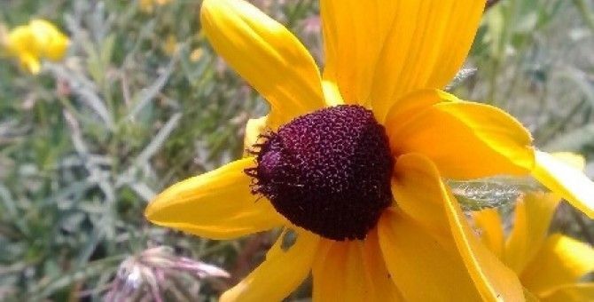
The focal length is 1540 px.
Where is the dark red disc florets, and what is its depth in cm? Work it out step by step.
Location: (327, 170)
Edge pixels: (256, 162), (389, 181)
Size in pixels = sqrt((389 - 256)**2 + (181 - 162)**2) = 134 px
Actual size ~ 1.5 cm
Depth = focal length * actual size / size in pixels = 1540 * 1.5 / 134 = 17.2 cm
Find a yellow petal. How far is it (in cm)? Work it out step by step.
Location: (464, 138)
Edge pixels: (386, 122), (533, 154)
Size in pixels = sqrt((533 - 386)**2 + (154 - 122)**2) = 150 px
Actual size ~ 1.6 cm
Depth = focal length * actual size / size in pixels = 1540 * 1.6 / 150 = 16.4 cm
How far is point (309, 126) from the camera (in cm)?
17.8
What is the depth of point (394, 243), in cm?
17.6
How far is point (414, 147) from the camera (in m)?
0.176
